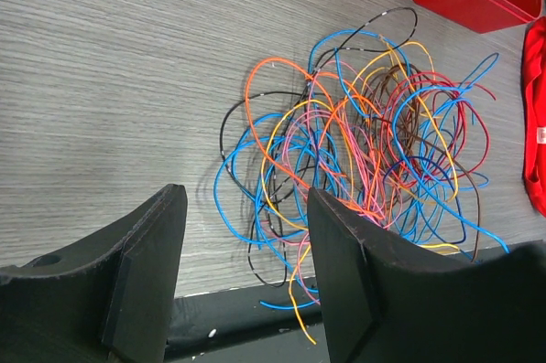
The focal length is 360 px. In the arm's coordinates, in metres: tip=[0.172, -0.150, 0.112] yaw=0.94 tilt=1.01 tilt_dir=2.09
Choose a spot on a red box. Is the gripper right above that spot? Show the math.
Red box: pixel (464, 0)
Going straight down, the gripper lands at: (159, 182)
Error right in the image: about 0.309 m
Error up in the image: about 0.180 m
Image right, in the arm's axes = (cos(yaw), sin(yaw)) = (cos(0.94), sin(0.94)) = (0.590, 0.808)
Image up, in the arm's axes = (-sin(yaw), cos(yaw)) = (-0.808, 0.590)
Move = error right * image right + error up * image up = 0.309 * (0.590, 0.808) + 0.180 * (-0.808, 0.590) = (0.037, 0.356) m
Goal = tip + move = (0.172, -0.150) + (0.037, 0.356) = (0.209, 0.206) m
Length of the move = sqrt(0.037^2 + 0.356^2) = 0.358 m
Lined up (within 0.02 m)? 0.358 >= 0.02, so no
